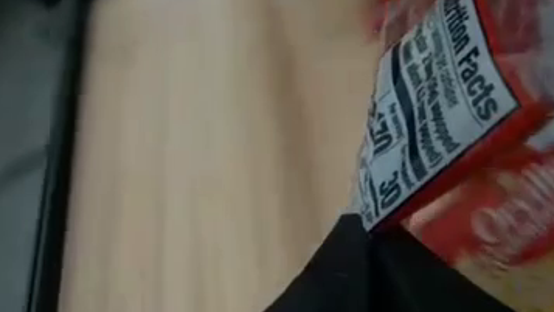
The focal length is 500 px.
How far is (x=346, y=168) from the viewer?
31.3 centimetres

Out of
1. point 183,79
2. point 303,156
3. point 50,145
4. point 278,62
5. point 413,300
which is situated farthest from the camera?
point 50,145

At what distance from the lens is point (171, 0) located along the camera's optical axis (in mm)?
526

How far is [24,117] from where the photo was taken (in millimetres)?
2588

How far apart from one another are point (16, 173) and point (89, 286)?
88.69 inches

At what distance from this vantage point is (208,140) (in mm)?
404

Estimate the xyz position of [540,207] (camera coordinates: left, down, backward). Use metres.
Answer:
(-0.124, 0.024, -0.225)

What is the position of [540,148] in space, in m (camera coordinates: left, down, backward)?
(-0.129, -0.004, -0.233)

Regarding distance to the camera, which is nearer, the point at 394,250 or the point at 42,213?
the point at 394,250

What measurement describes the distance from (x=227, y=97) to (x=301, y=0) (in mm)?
98

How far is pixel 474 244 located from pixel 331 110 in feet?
0.460

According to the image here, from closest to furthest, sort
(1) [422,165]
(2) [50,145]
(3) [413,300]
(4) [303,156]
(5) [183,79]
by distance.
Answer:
(3) [413,300] < (1) [422,165] < (4) [303,156] < (5) [183,79] < (2) [50,145]

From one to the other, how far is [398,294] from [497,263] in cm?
18.0

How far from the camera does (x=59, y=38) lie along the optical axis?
2.013ft

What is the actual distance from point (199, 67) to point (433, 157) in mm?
380

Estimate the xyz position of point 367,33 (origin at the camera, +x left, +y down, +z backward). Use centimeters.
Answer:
(-6.4, -8.6, -34.9)

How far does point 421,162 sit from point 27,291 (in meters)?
0.449

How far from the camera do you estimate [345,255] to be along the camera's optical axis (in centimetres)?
8.2

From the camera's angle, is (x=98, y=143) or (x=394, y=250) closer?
(x=394, y=250)

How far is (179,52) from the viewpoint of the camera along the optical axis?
18.91 inches

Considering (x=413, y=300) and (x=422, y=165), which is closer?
(x=413, y=300)

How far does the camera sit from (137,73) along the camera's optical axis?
1.671ft

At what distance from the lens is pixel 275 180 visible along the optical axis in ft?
1.127
